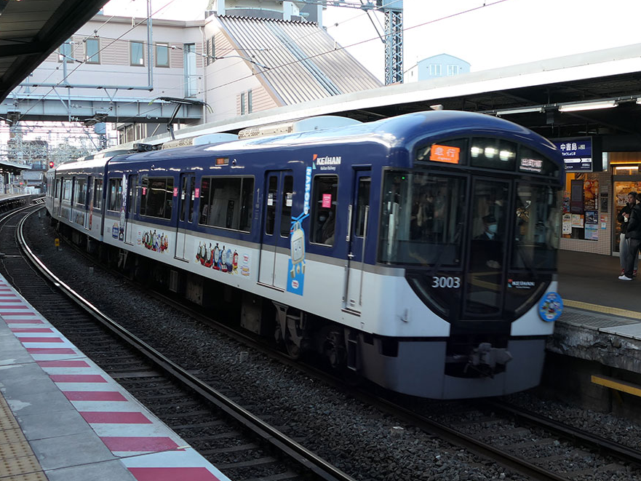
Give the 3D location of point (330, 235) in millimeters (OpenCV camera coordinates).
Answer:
(113, -56, 7813)

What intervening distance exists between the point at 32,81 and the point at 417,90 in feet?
113

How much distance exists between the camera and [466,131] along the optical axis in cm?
717

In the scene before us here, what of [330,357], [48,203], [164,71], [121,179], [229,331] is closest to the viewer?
[330,357]

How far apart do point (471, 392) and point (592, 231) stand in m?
10.6

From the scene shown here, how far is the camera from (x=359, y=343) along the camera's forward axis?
7.41 metres

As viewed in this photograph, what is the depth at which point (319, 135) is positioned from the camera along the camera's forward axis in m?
8.41

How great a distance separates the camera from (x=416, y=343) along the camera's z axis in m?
6.96

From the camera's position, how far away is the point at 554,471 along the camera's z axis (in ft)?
19.9

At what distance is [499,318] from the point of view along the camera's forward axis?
7.40 metres

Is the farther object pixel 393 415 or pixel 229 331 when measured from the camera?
pixel 229 331

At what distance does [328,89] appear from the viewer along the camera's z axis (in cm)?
3590

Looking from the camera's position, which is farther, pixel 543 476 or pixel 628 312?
pixel 628 312

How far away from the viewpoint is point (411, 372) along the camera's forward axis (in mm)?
6926

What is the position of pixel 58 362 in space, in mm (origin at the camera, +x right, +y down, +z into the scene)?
(-3152, 1471, 8476)

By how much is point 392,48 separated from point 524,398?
15.5 meters

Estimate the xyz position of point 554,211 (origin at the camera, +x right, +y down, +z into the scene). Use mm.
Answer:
(2582, -321, 7742)

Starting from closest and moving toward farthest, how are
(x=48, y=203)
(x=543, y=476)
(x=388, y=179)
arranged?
(x=543, y=476)
(x=388, y=179)
(x=48, y=203)

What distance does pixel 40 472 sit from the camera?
5053 mm

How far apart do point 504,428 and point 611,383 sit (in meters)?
1.40

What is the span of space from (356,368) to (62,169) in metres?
22.0

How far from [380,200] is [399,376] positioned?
5.70 feet
